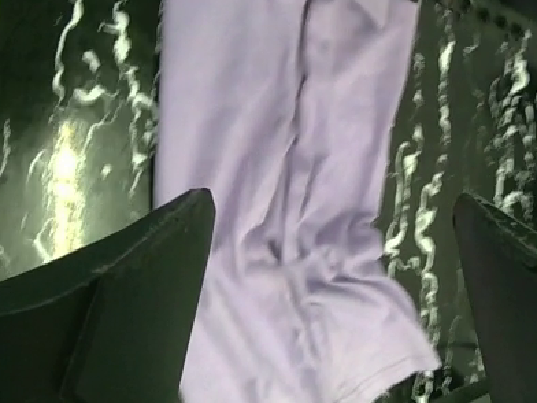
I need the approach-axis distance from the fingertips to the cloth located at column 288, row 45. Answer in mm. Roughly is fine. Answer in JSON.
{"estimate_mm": 226}
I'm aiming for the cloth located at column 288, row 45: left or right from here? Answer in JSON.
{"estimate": "left"}
